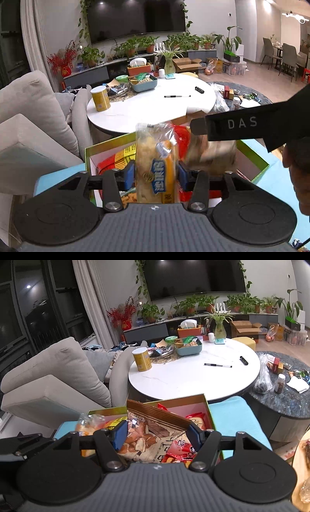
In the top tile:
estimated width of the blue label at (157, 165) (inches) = 0.4
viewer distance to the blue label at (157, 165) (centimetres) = 12.6
